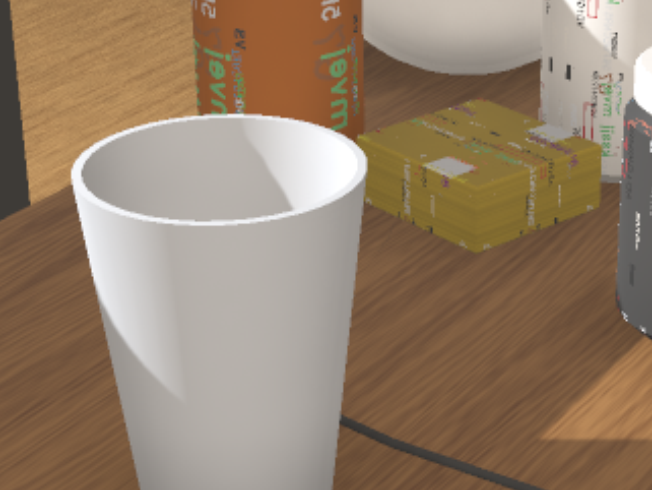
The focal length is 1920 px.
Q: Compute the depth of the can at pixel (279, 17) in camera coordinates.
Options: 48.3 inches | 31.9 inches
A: 31.9 inches
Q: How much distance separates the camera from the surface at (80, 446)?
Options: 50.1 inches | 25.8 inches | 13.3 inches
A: 25.8 inches
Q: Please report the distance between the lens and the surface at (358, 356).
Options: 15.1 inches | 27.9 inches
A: 27.9 inches
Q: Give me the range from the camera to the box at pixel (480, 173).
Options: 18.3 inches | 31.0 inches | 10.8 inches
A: 31.0 inches
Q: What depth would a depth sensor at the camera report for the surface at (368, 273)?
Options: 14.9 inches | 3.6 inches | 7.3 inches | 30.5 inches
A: 30.5 inches
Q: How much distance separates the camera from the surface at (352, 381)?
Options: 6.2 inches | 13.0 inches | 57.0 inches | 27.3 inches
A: 27.3 inches
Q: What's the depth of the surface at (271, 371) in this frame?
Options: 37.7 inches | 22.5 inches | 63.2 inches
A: 22.5 inches
